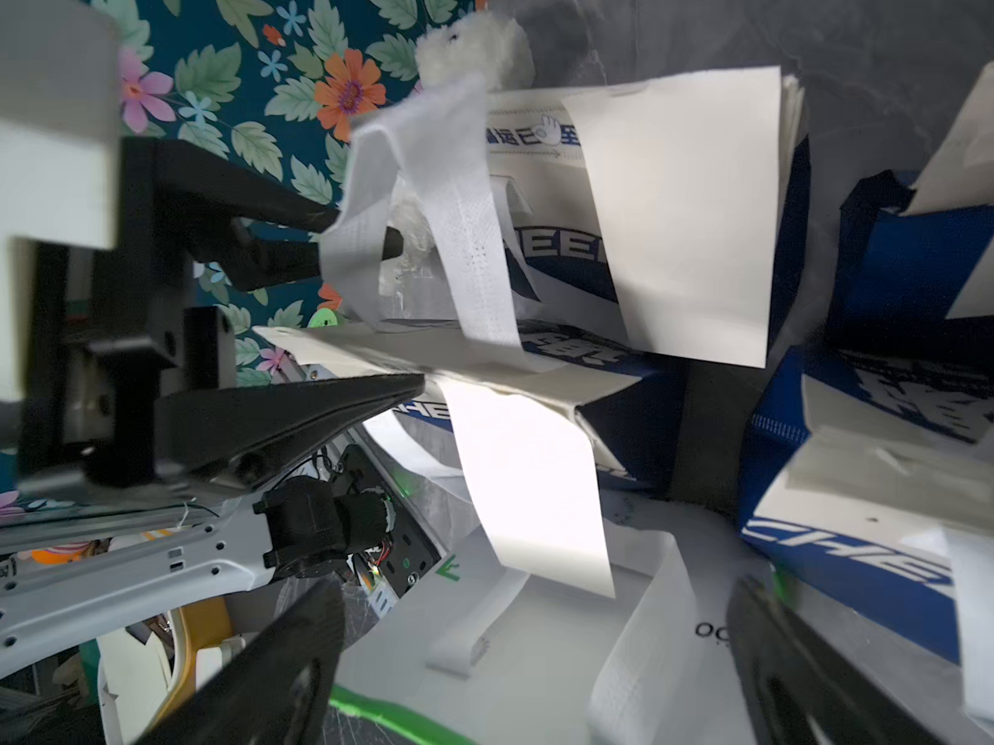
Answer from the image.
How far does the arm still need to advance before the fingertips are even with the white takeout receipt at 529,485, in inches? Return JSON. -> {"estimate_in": 3.3}
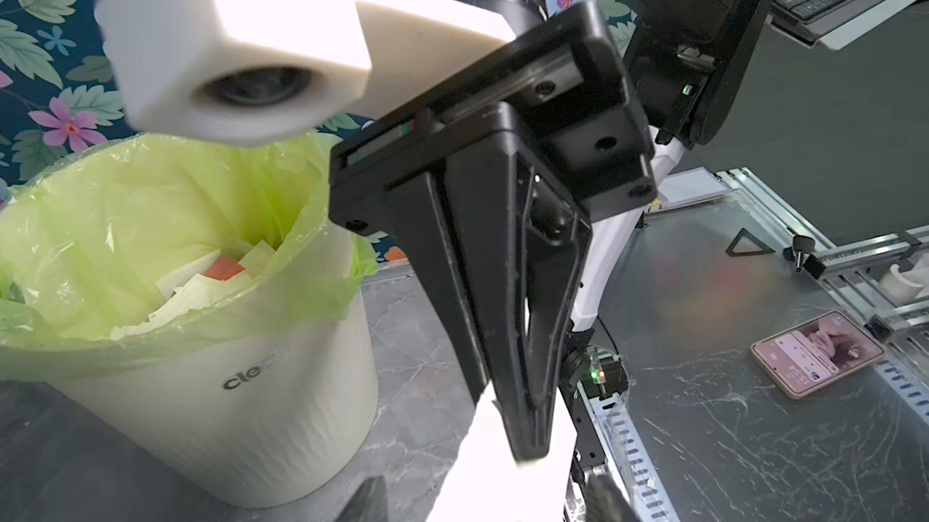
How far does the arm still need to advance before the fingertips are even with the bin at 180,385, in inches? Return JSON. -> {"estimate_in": 6.5}
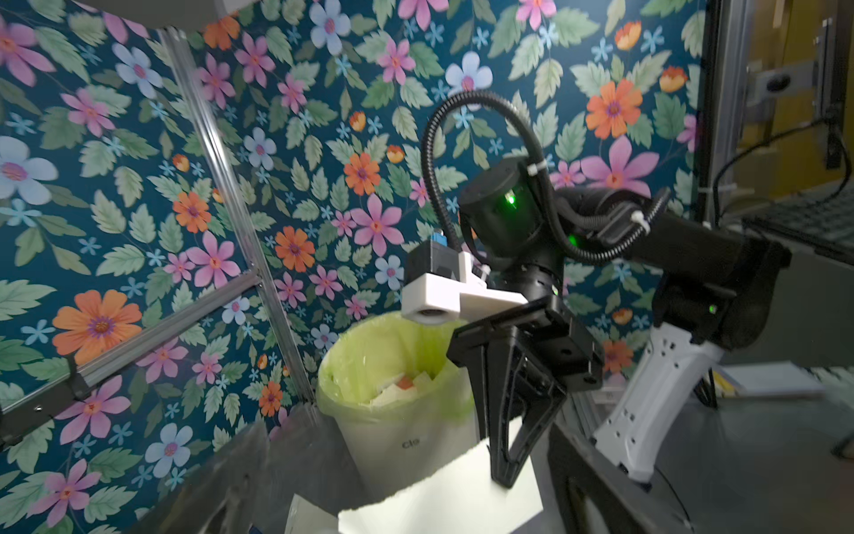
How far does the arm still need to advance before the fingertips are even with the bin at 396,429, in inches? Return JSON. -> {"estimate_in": 8.4}
